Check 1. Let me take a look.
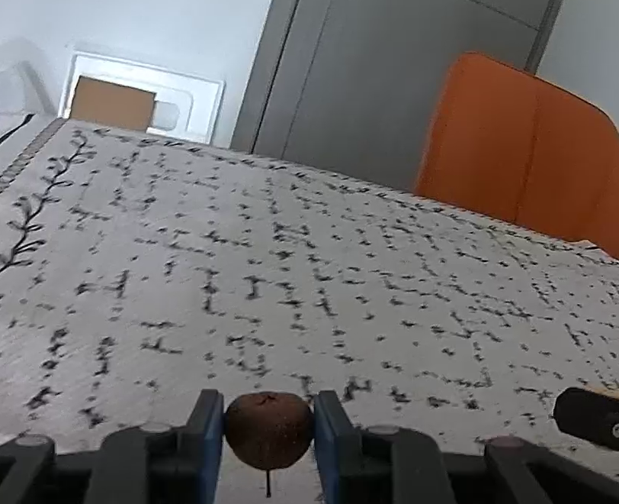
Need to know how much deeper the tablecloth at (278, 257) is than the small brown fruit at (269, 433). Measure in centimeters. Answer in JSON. {"value_cm": 22.2}
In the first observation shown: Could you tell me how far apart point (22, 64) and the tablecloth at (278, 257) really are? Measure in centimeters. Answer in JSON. {"value_cm": 153.8}
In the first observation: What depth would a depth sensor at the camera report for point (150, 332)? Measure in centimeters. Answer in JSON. {"value_cm": 24.4}
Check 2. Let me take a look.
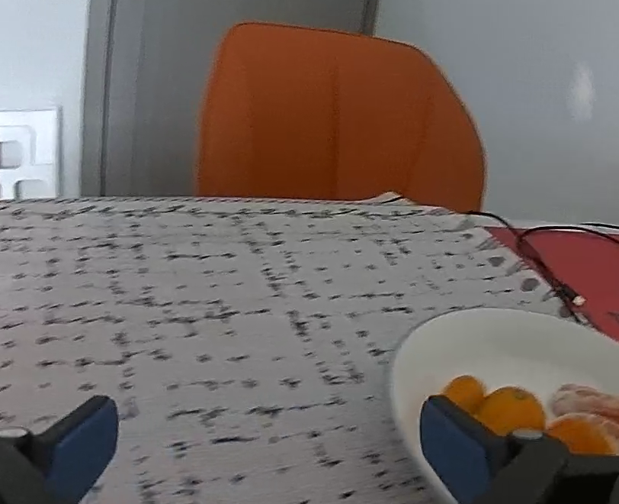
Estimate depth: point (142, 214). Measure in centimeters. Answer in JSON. {"value_cm": 47.2}
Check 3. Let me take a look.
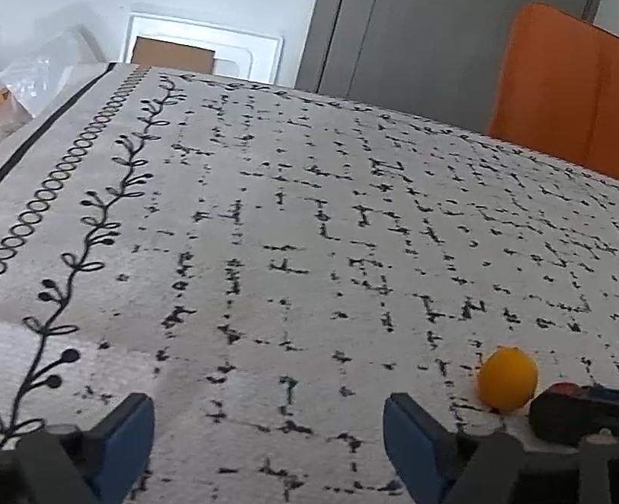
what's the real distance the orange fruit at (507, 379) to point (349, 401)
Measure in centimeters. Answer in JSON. {"value_cm": 6.2}
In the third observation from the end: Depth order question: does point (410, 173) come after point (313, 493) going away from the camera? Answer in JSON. {"value": true}
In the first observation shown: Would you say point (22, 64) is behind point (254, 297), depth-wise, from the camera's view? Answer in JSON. {"value": true}
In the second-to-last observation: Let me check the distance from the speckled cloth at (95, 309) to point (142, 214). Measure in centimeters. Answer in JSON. {"value_cm": 15.9}
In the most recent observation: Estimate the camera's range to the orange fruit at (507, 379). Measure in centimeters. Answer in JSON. {"value_cm": 20.4}
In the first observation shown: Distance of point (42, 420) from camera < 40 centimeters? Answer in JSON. {"value": true}
